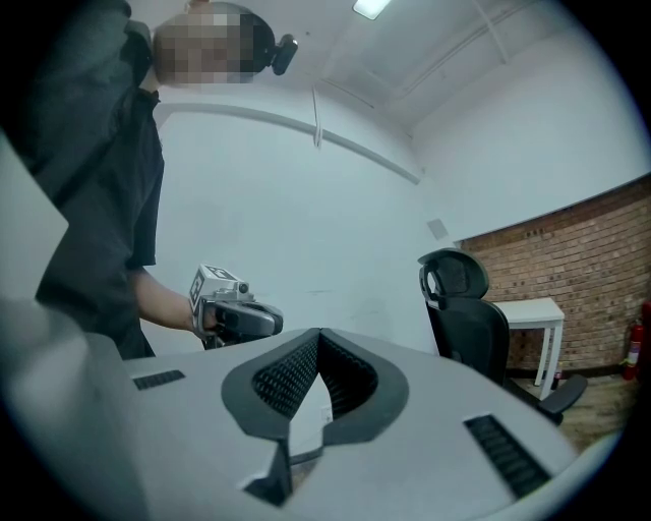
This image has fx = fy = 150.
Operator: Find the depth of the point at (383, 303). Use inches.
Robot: 36.7 inches, roughly.
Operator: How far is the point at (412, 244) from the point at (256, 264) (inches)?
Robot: Looks like 47.5 inches.
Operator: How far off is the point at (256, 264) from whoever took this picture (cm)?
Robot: It's roughly 66.0 centimeters from the lens.
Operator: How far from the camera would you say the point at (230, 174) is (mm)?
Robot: The point at (230, 174) sits about 682 millimeters away.
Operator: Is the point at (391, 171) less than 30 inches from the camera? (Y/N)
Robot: N
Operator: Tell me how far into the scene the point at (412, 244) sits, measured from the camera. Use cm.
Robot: The camera is 121.8 centimeters from the point at (412, 244).
